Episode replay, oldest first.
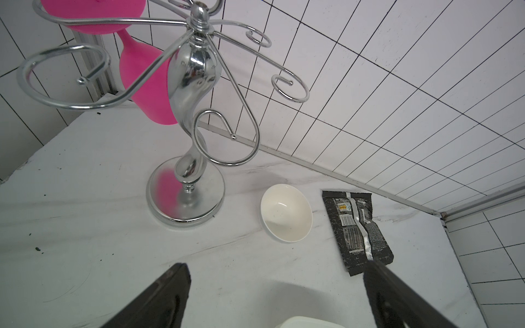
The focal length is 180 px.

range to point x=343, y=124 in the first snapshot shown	49.0cm
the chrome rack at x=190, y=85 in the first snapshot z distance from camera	19.4cm
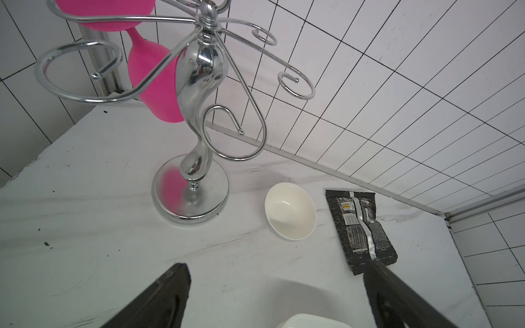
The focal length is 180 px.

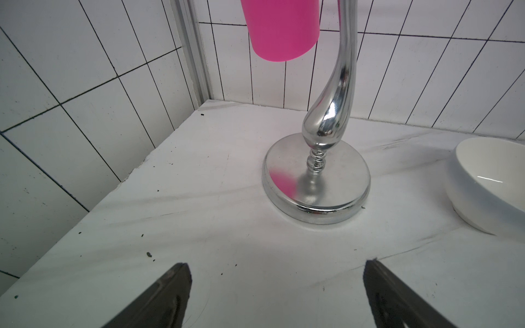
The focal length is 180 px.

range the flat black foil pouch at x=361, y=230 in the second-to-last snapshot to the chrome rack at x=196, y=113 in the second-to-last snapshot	47.6cm
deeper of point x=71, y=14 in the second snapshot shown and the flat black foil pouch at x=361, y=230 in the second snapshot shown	The flat black foil pouch at x=361, y=230 in the second snapshot shown
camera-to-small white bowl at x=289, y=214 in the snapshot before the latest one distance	43.6cm
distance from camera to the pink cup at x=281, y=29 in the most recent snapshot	17.7cm
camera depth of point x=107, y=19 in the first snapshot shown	14.4cm
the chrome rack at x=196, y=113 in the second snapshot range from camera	23.0cm
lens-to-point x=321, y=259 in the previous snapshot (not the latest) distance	42.2cm
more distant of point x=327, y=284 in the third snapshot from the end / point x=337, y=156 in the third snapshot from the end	Point x=337, y=156 in the third snapshot from the end
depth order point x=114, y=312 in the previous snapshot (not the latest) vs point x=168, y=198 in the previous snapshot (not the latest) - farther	Point x=168, y=198 in the previous snapshot (not the latest)
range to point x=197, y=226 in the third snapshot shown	21.5cm
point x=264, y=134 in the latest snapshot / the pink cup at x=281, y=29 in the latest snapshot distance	17.9cm
